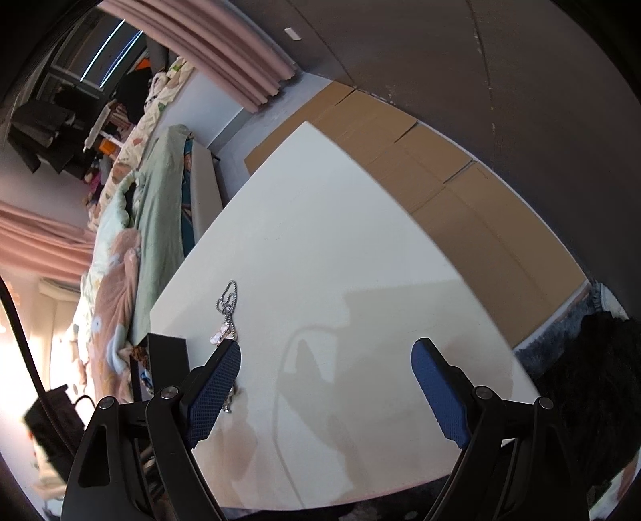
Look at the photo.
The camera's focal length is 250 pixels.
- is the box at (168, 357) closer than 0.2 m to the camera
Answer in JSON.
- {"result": false}
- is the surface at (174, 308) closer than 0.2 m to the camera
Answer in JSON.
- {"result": false}
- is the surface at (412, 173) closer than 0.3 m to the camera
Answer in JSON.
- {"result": false}
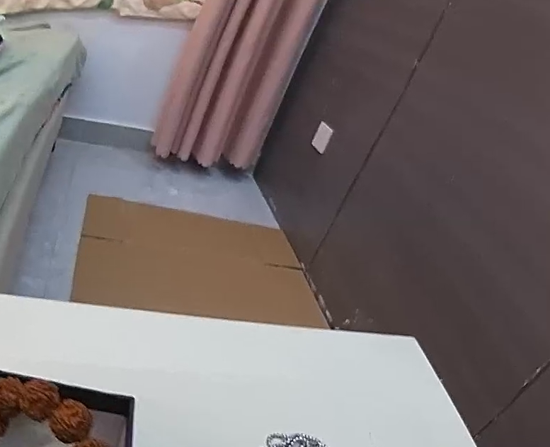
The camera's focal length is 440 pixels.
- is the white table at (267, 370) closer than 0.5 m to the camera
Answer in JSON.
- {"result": true}
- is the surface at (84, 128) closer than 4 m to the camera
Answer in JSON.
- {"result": true}
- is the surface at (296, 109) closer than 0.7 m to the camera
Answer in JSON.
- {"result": false}
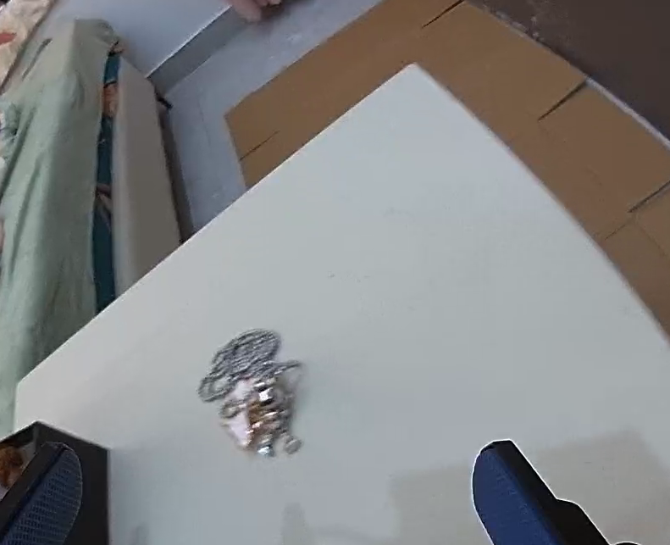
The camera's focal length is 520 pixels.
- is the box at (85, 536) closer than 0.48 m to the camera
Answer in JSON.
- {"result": true}
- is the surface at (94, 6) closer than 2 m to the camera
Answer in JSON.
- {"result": true}
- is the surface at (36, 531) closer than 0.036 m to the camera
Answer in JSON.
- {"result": false}
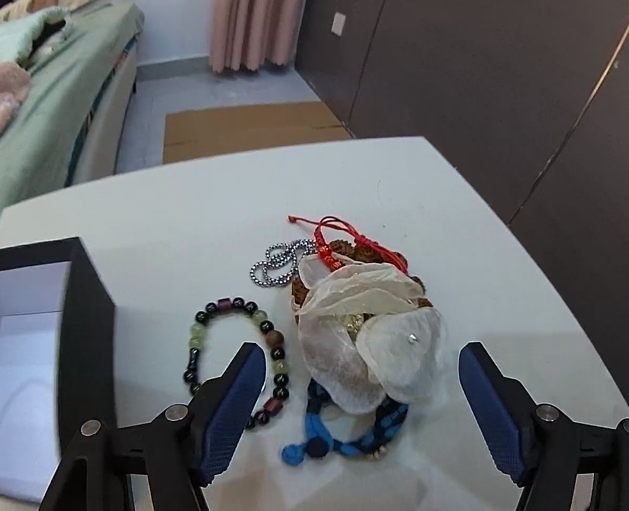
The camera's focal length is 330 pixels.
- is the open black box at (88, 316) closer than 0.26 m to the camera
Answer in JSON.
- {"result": true}
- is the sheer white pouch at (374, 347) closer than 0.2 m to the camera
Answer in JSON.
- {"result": true}
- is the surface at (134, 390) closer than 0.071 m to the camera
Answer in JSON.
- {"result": false}
